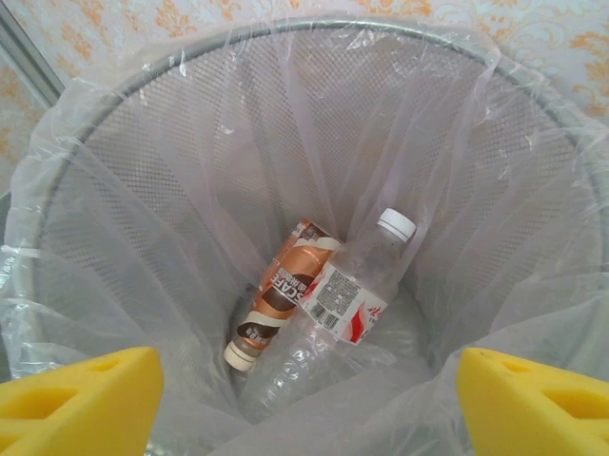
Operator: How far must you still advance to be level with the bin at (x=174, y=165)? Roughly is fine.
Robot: about 18 cm
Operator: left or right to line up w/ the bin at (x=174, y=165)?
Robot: left
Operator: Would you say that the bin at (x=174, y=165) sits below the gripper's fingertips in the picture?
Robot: no
